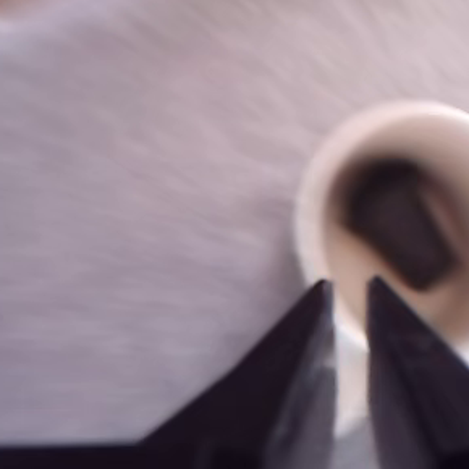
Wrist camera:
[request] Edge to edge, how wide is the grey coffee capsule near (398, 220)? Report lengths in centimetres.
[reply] About 3.1 cm
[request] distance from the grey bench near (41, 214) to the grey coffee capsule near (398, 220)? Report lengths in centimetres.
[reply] About 14.2 cm
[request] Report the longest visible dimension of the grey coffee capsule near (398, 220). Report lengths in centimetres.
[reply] About 5.5 cm
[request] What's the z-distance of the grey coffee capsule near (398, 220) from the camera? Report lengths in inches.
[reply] About 11.9 in
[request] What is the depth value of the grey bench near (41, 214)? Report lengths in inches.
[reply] About 11.2 in
